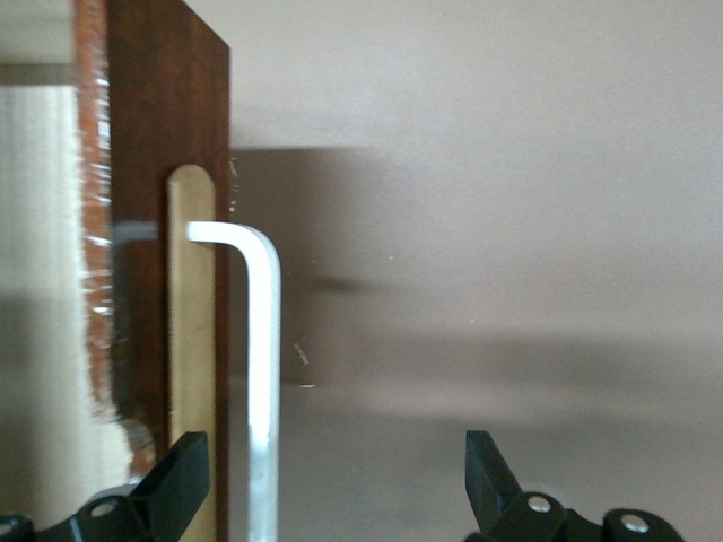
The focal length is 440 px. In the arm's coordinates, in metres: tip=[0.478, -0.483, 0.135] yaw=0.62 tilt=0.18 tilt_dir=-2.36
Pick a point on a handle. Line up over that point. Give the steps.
Handle: at (262, 373)
Going straight down, the gripper lands at: (387, 340)
Gap right in the image ≈ -0.022 m
Gap up in the image ≈ 0.031 m (as if seen from straight overhead; perspective puts the point's pixel below the landing spot)
Image right, in the arm's axes = (cos(yaw), sin(yaw)) = (cos(0.62), sin(0.62)) = (0.814, 0.581)
Image up, in the arm's axes = (-sin(yaw), cos(yaw)) = (-0.581, 0.814)
Move = gap right * image right + gap up * image up = -0.022 * (0.814, 0.581) + 0.031 * (-0.581, 0.814) = (-0.036, 0.012) m
Target = tip + move = (0.478, -0.483) + (-0.036, 0.012) = (0.442, -0.471) m
Distance to move = sqrt((-0.036)^2 + 0.012^2) = 0.038 m
Lined up already (within 0.02 m)? 0.038 >= 0.02, so no
